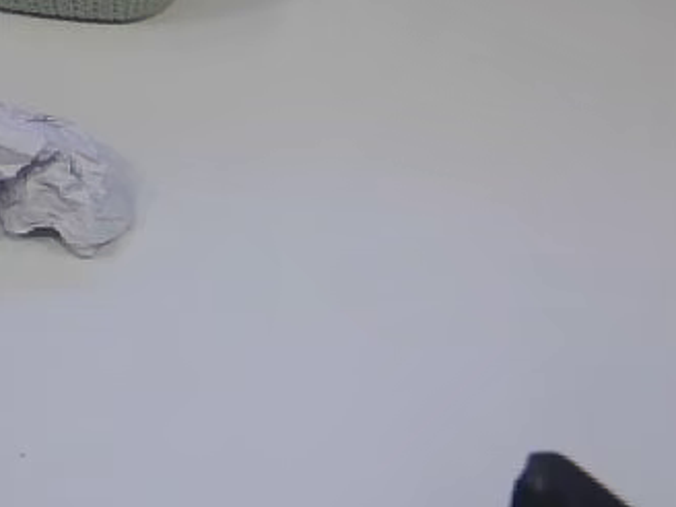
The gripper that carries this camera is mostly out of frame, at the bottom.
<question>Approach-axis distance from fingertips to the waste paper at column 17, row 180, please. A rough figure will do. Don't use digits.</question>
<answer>twelve inches</answer>
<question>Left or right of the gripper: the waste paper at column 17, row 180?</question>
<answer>left</answer>
